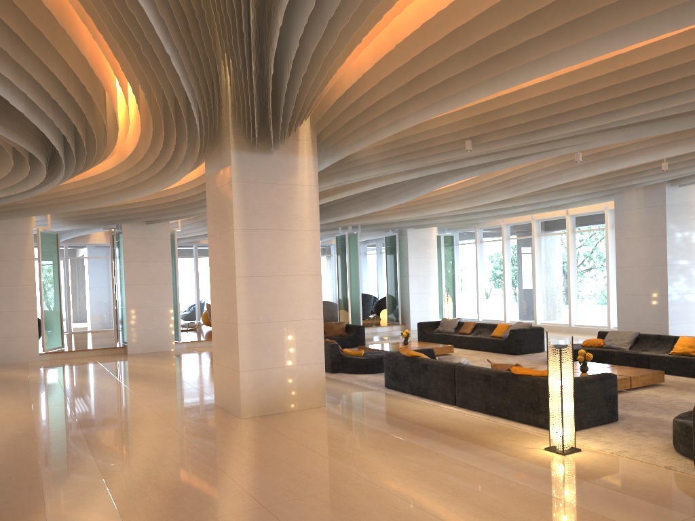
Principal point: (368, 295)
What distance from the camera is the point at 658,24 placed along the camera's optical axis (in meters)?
4.45

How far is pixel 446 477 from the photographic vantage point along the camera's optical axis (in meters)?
5.32

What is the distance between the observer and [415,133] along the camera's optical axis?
337 inches

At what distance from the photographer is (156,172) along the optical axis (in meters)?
9.96

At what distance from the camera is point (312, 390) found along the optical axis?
845 cm

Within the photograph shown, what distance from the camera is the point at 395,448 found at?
632 cm

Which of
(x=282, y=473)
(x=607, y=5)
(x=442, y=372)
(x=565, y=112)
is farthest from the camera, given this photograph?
(x=442, y=372)

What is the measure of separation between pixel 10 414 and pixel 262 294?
421cm

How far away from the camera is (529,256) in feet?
63.9

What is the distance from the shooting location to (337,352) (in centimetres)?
1150

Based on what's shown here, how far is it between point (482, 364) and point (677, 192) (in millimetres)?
5568

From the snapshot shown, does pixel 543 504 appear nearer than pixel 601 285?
Yes

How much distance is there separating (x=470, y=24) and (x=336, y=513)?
4168 millimetres

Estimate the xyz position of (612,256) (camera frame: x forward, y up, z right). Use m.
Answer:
(16.69, 1.09, 6.77)

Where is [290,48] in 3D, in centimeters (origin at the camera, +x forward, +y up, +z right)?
(500, 205, -64)

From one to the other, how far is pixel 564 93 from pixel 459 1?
2.42m

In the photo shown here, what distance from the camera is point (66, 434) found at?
742 centimetres

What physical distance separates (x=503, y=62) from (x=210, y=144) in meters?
4.62

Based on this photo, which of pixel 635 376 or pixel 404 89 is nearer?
pixel 404 89

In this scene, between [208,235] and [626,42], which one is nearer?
[626,42]

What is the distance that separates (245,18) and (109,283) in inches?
794

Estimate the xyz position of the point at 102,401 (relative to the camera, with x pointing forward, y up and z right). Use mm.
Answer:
(9555, -1684, -4215)

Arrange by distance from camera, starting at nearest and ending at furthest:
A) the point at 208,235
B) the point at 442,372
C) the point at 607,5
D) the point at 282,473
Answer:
the point at 607,5
the point at 282,473
the point at 442,372
the point at 208,235
